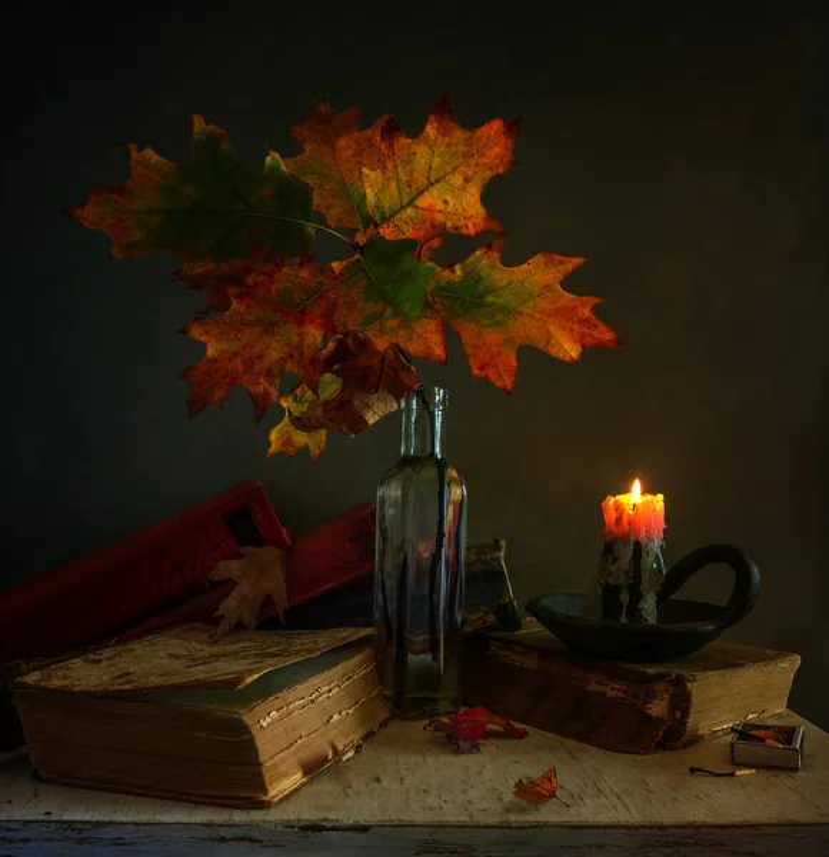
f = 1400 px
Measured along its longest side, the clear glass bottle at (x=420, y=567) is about 0.241 m.
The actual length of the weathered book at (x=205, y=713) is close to 0.227 m.
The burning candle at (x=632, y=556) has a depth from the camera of 1.012 m.
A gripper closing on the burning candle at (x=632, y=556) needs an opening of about 0.045 m.
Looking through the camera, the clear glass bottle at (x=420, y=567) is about 1.010 m away.
